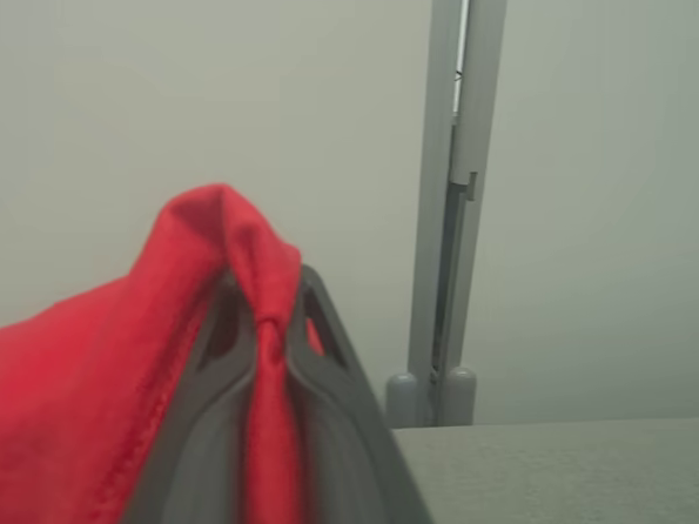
- distance camera the spot at (597, 254)
- 28.2in from the camera.
- Is the spot at (568, 503) located more distant from the camera compared to the spot at (471, 148)? Yes or no?
- no
- what's the gap in depth from the spot at (586, 82) to the spot at (441, 412)
- Depth difference is 6.6in.
- How far away does the spot at (616, 253) sit from the point where this was shot?
- The depth is 28.2in.
- Let me know the depth of the spot at (424, 201).
- That's 26.1in.
